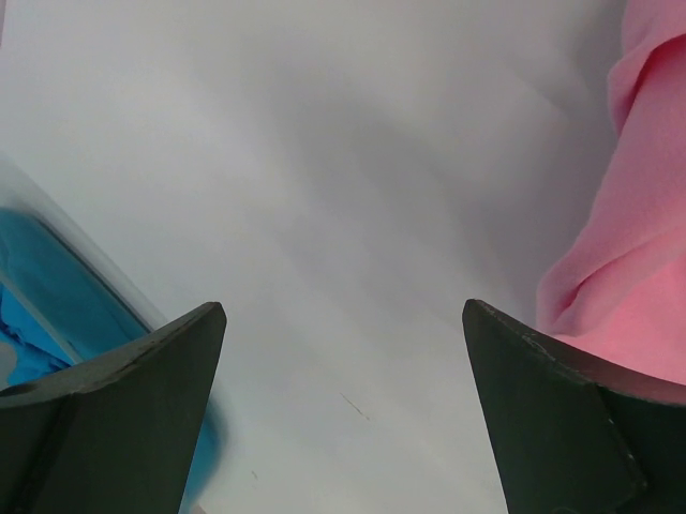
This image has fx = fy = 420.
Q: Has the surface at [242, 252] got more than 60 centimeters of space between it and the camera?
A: nope
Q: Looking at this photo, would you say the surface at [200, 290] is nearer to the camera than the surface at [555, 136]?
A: nope
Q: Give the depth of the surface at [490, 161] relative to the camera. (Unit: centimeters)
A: 19.2 centimeters
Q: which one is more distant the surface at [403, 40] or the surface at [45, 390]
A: the surface at [403, 40]
